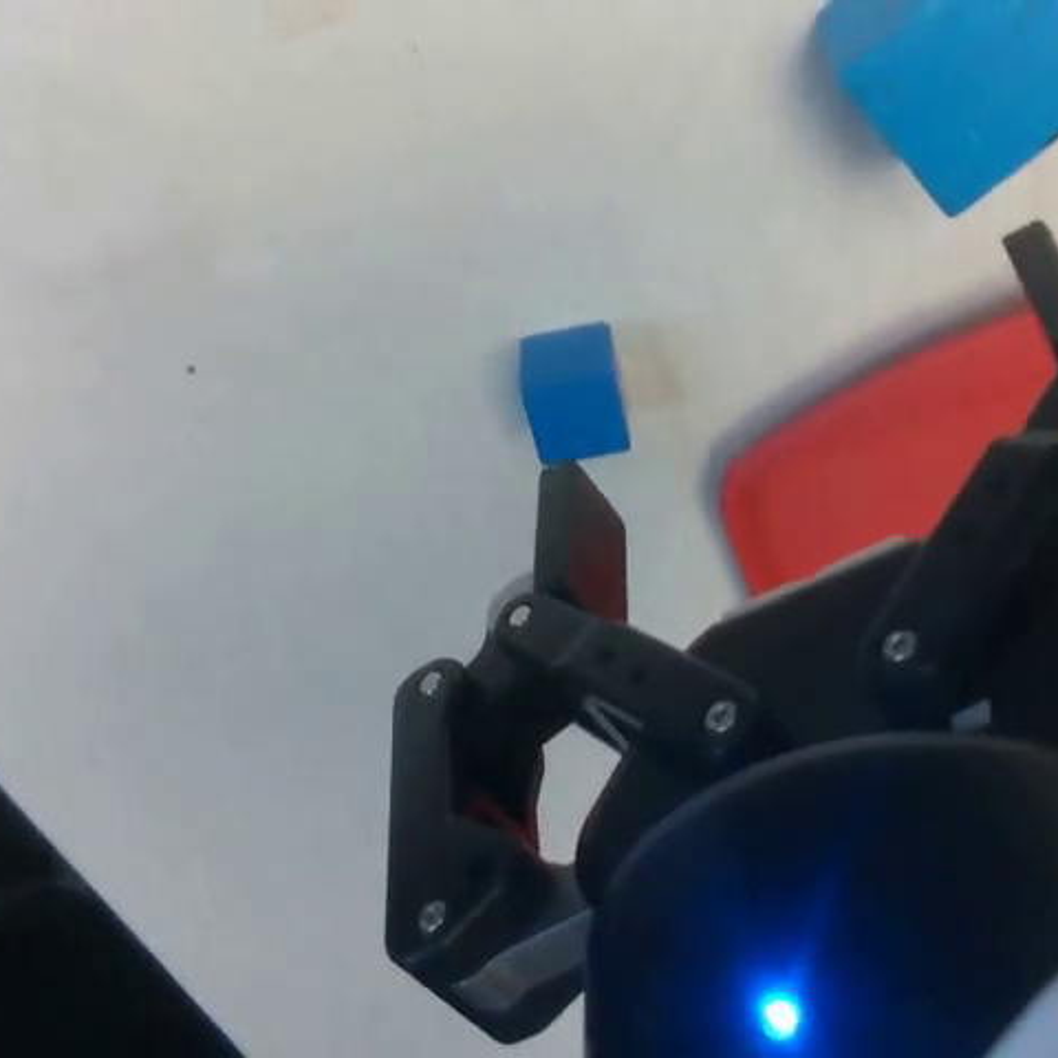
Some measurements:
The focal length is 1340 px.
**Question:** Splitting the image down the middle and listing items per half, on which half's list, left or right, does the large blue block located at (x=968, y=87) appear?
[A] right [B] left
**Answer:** [A] right

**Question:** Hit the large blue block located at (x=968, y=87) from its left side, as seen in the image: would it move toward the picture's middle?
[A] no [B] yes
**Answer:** [A] no

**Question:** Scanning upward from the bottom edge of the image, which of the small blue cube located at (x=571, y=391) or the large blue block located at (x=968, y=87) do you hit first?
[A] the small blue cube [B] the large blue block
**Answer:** [A] the small blue cube

